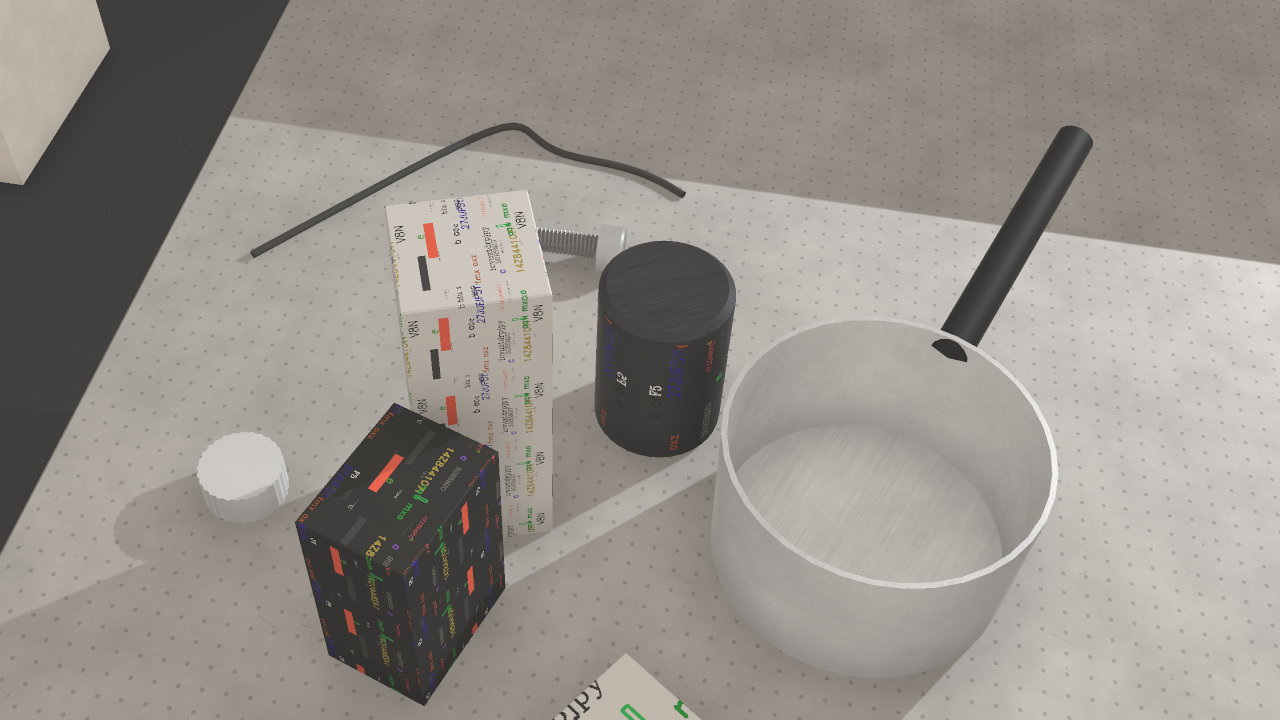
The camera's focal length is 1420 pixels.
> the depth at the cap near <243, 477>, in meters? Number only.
0.772
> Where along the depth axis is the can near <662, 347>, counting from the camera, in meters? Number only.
0.741
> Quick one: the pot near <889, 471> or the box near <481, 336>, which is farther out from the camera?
pot
